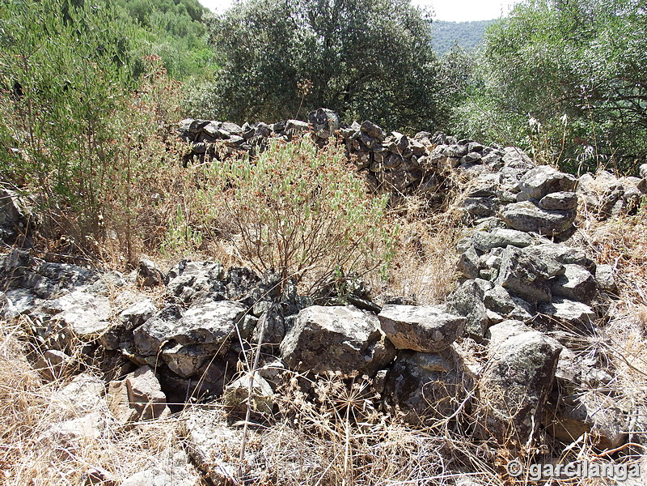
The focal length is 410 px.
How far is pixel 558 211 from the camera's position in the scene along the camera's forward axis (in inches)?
151

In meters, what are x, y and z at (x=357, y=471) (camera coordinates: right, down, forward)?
(0.17, 1.14, 2.05)

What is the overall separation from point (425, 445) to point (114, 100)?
12.1 ft

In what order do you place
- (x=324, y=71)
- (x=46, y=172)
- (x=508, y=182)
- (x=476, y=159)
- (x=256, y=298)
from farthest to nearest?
(x=324, y=71) → (x=476, y=159) → (x=508, y=182) → (x=46, y=172) → (x=256, y=298)

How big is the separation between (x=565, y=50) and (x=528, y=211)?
662cm

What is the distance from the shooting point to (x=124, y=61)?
3979mm

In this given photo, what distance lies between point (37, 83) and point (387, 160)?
436 centimetres

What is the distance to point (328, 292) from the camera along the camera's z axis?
328 centimetres

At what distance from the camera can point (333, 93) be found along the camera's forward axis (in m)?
12.0

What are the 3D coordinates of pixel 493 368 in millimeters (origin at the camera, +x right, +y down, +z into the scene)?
(916, 677, 2225)

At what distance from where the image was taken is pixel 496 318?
8.99 ft

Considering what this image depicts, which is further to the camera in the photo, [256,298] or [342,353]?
[256,298]

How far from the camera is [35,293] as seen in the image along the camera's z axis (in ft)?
9.56

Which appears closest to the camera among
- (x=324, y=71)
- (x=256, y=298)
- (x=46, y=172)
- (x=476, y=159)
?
(x=256, y=298)

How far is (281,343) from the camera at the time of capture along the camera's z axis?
2.49 m

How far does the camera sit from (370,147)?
6301 millimetres

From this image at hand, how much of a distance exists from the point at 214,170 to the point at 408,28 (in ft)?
36.4

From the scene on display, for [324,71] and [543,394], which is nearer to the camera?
[543,394]

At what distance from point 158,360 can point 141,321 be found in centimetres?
28

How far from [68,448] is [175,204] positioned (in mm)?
3099

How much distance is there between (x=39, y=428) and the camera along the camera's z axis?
2.13m

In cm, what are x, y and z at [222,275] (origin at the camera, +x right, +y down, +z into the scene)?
(-77, 25, 315)

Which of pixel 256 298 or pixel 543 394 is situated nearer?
pixel 543 394
